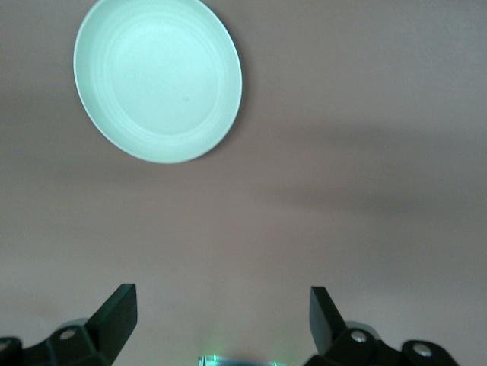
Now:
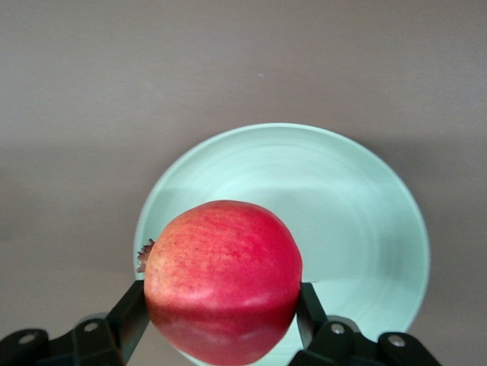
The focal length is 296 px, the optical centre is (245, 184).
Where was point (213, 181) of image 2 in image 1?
[120, 32]
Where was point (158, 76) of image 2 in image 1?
out of view
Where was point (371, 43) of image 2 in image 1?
out of view
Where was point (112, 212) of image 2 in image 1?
[60, 50]
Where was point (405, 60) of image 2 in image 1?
out of view
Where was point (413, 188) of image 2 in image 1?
[240, 50]
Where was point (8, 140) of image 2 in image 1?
out of view
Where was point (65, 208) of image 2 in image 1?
[27, 44]
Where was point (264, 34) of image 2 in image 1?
out of view
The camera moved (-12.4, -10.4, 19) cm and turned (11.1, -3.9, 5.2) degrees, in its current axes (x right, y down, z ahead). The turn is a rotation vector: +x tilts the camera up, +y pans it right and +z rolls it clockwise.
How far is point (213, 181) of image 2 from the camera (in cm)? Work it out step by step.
Match in image 1: (120, 32)
Lens distortion: small
With the camera's turn undone = (120, 32) rotated by (-11.1, 3.9, -5.2) degrees = (141, 111)
Shift in x = 141 - 213 = -72 px
Pixels from centre = 141 - 245 = -104 px
Depth = (focal length × move right - pixels from centre × move ahead) / shift = (296 × (-12.4) - (-104) × 19) / (-72) = (-3670.4 - (-1976)) / (-72) = -1694.4 / (-72) = 23.5 cm
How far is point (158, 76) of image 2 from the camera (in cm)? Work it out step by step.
Match in image 1: out of view, so can't triangulate
Depth ≈ 23.1 cm
